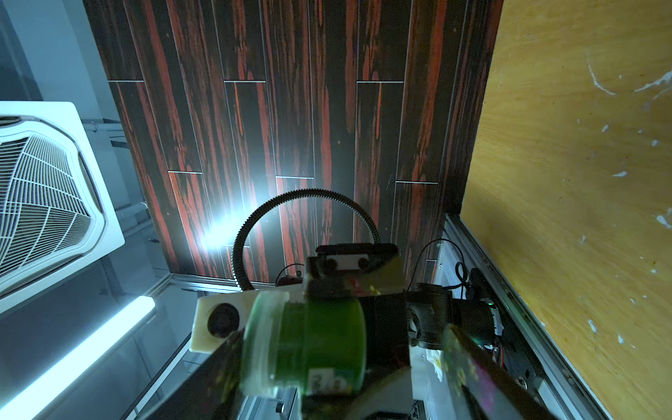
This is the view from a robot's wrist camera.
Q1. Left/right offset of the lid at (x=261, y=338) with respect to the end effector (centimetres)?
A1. Left 2.6 cm

